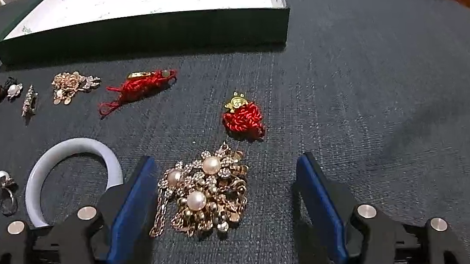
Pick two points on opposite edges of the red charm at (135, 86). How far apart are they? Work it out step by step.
Real size ~ 2.0 cm
Endpoints: (130, 74), (141, 99)
Size in pixels = sqrt((141 - 130)**2 + (99 - 74)**2) = 27 px
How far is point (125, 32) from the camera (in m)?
0.212
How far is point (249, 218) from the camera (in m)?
0.119
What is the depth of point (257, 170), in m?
0.138
